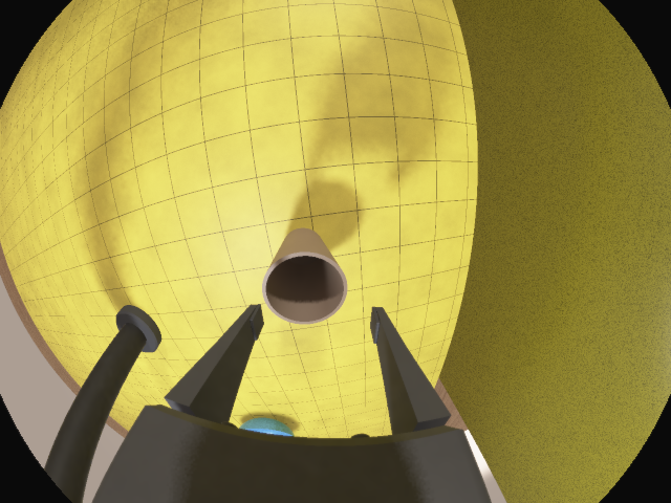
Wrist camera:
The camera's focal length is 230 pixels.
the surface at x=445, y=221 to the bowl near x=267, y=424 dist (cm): 49.2
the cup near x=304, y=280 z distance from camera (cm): 23.5
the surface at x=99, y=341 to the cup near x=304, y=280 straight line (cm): 49.8
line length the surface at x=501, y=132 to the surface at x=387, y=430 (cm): 87.9
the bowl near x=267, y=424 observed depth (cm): 35.5
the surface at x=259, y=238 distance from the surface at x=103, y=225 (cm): 24.6
